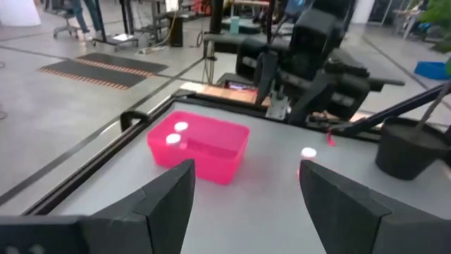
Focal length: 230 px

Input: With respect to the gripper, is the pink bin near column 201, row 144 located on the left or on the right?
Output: Left.
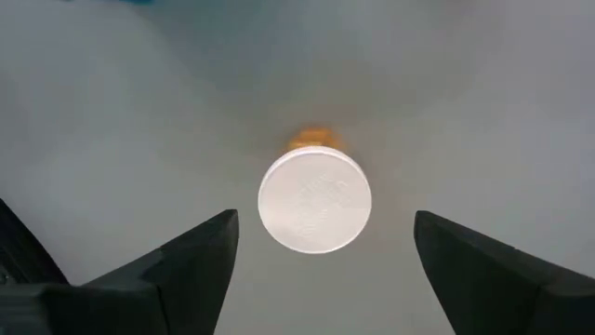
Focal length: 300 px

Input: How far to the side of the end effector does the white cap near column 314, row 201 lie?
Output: Left: 0.005 m.
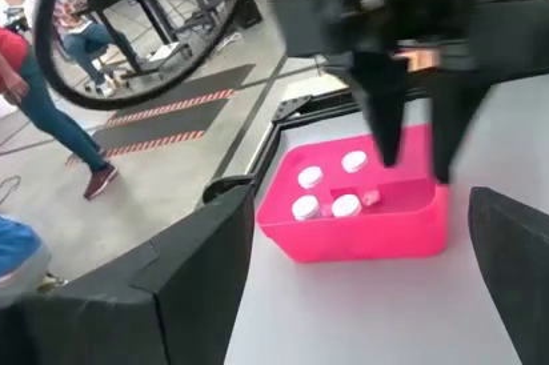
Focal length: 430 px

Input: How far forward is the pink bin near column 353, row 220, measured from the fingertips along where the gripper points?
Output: 0.241 m.
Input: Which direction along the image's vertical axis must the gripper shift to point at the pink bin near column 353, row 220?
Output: Down.
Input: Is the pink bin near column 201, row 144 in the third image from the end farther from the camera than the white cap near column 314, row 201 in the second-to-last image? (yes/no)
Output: Yes.
